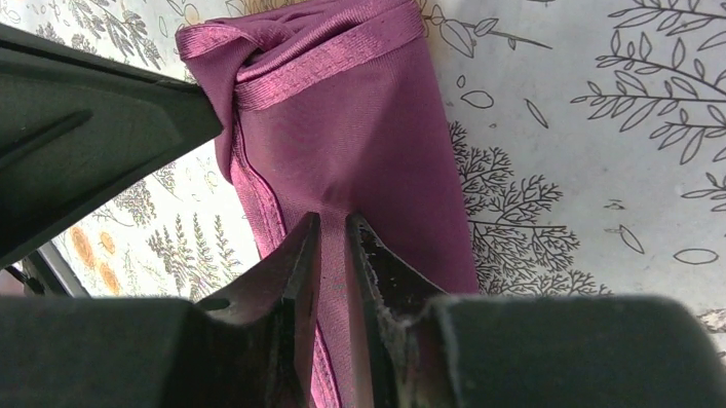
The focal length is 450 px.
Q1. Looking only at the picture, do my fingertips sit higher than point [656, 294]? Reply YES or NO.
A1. YES

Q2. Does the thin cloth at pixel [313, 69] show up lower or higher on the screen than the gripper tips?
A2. higher

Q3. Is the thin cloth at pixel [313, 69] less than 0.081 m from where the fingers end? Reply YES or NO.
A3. YES

